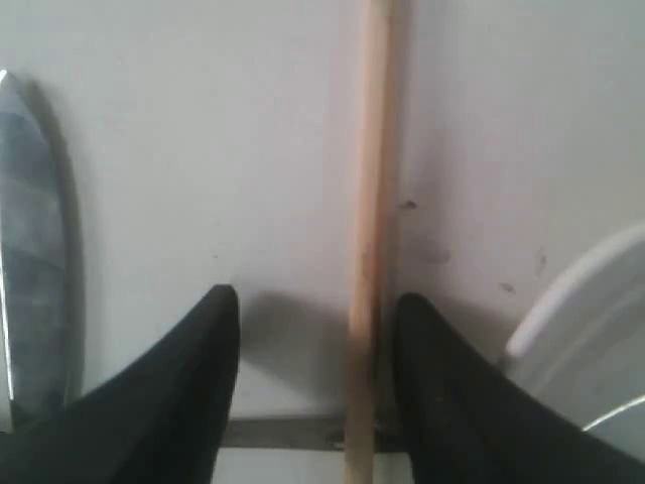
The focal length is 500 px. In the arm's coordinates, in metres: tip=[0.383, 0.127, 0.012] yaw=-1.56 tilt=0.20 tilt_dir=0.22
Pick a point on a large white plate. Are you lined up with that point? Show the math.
Large white plate: pixel (591, 297)
Spot straight below the gripper: (319, 344)
Offset right in the picture: about 0.062 m
Offset up in the picture: about 0.015 m
Picture right, in the arm's axes = (cos(yaw), sin(yaw)) = (cos(-1.56), sin(-1.56)) = (0.011, -1.000)
Picture up, in the arm's axes = (-sin(yaw), cos(yaw)) = (1.000, 0.011)
Move = offset right * picture right + offset up * picture up = 0.062 * (0.011, -1.000) + 0.015 * (1.000, 0.011) = (0.016, -0.062) m
Goal = tip + move = (0.383, 0.127) + (0.016, -0.062) = (0.399, 0.065) m
Distance to move = sqrt(0.016^2 + (-0.062)^2) = 0.064 m
Lined up (within 0.02 m)? 0.064 >= 0.02, so no
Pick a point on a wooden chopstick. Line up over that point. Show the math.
Wooden chopstick: pixel (369, 202)
Spot straight below the gripper: (319, 344)
Offset right in the picture: about 0.011 m
Offset up in the picture: about 0.036 m
Picture right, in the arm's axes = (cos(yaw), sin(yaw)) = (cos(-1.56), sin(-1.56)) = (0.011, -1.000)
Picture up, in the arm's axes = (-sin(yaw), cos(yaw)) = (1.000, 0.011)
Move = offset right * picture right + offset up * picture up = 0.011 * (0.011, -1.000) + 0.036 * (1.000, 0.011) = (0.036, -0.011) m
Goal = tip + move = (0.383, 0.127) + (0.036, -0.011) = (0.419, 0.116) m
Distance to move = sqrt(0.036^2 + (-0.011)^2) = 0.038 m
Lined up to begin with (within 0.02 m)? 0.038 >= 0.02, so no
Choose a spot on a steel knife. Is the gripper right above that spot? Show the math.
Steel knife: pixel (31, 253)
Spot straight below the gripper: (319, 344)
Offset right in the picture: about -0.071 m
Offset up in the picture: about 0.021 m
Picture right, in the arm's axes = (cos(yaw), sin(yaw)) = (cos(-1.56), sin(-1.56)) = (0.011, -1.000)
Picture up, in the arm's axes = (-sin(yaw), cos(yaw)) = (1.000, 0.011)
Move = offset right * picture right + offset up * picture up = -0.071 * (0.011, -1.000) + 0.021 * (1.000, 0.011) = (0.020, 0.071) m
Goal = tip + move = (0.383, 0.127) + (0.020, 0.071) = (0.403, 0.198) m
Distance to move = sqrt(0.020^2 + 0.071^2) = 0.074 m
Lined up (within 0.02 m)? 0.074 >= 0.02, so no
